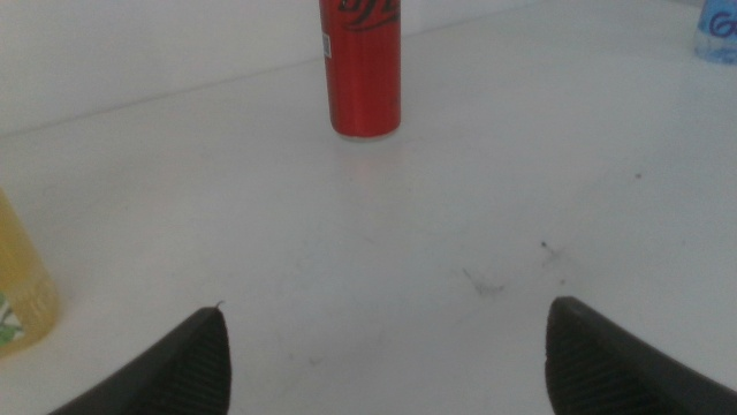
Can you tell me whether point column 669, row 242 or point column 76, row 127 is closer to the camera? point column 669, row 242
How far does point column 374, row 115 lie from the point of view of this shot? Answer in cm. ~39 cm
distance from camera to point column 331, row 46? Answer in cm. ~36 cm
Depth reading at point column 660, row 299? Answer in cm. ~26 cm
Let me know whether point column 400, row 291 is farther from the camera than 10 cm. yes
